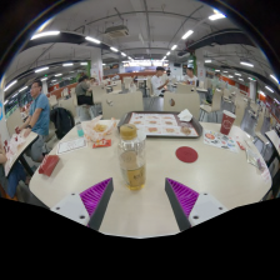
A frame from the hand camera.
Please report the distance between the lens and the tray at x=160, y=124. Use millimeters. About 568 millimeters.
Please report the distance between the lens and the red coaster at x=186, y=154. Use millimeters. About 382 millimeters.
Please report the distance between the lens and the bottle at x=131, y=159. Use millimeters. About 206 millimeters.
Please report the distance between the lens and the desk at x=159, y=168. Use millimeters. About 338 millimeters.
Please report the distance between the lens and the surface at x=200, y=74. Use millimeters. About 4903 millimeters.
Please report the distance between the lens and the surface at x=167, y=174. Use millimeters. About 315 millimeters.
